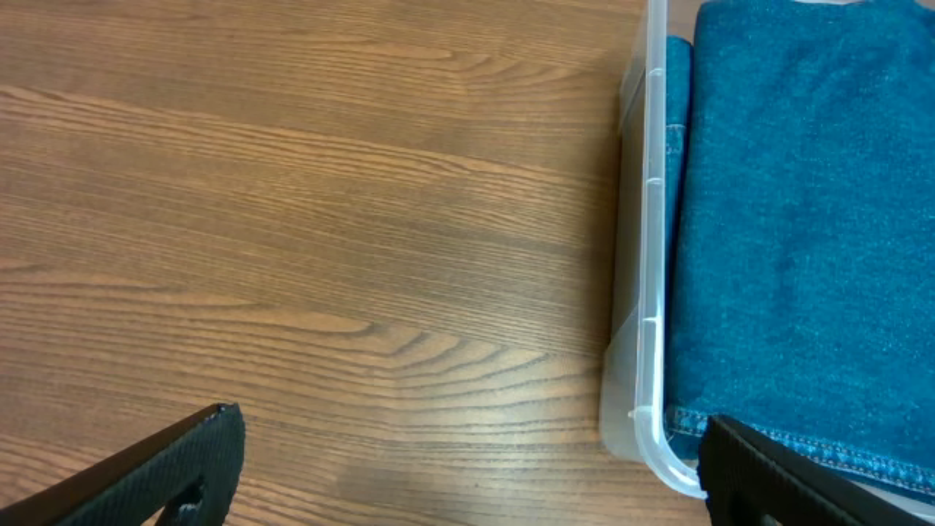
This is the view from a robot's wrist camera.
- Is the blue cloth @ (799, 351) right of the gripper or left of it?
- Measured against the claw, the blue cloth @ (799, 351) lies right.
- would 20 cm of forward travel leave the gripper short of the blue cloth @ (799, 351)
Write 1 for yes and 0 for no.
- 0
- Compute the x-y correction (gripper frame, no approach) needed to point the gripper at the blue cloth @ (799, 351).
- To center the blue cloth @ (799, 351) on the tool axis, the gripper moves 17.3 cm right and 7.7 cm down.
